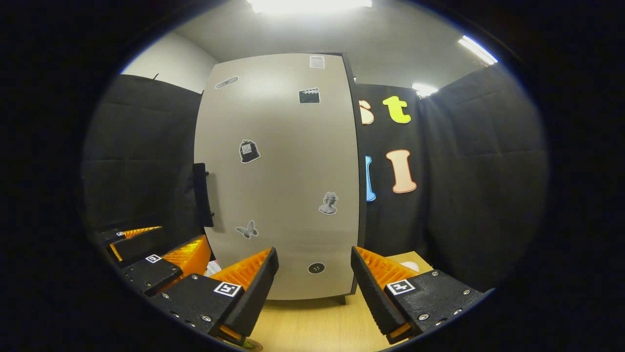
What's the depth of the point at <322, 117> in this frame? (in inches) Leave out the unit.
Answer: 11
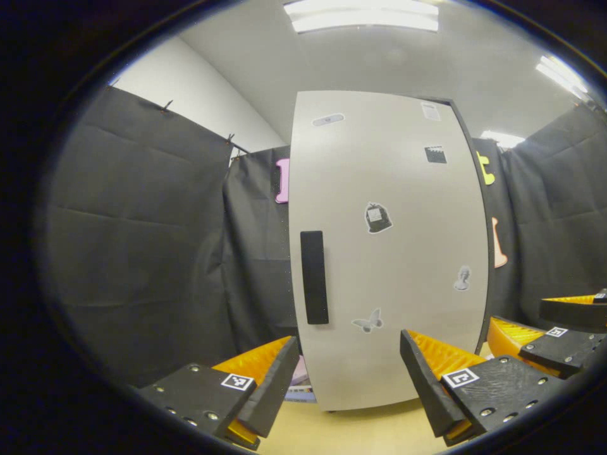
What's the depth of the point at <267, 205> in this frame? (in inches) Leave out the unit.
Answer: 47
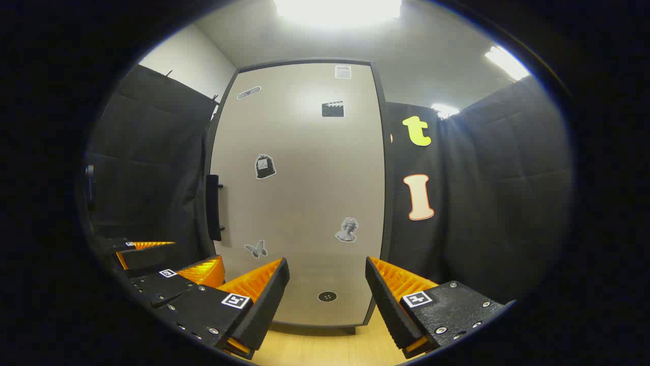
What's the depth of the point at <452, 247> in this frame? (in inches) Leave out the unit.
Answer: 24
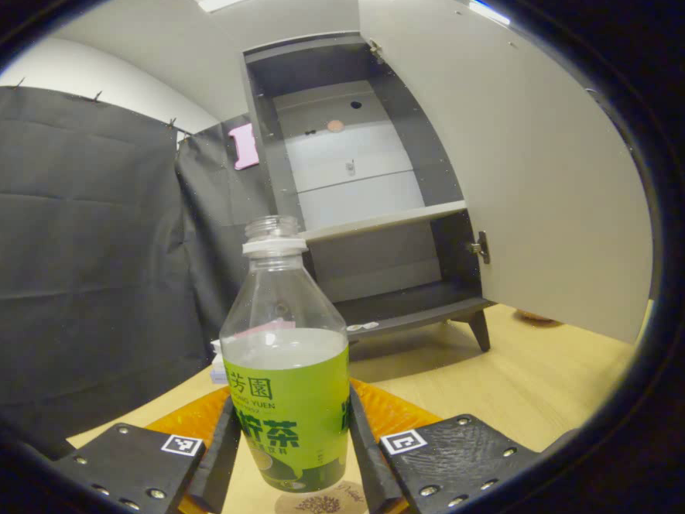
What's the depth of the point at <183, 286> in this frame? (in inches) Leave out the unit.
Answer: 38
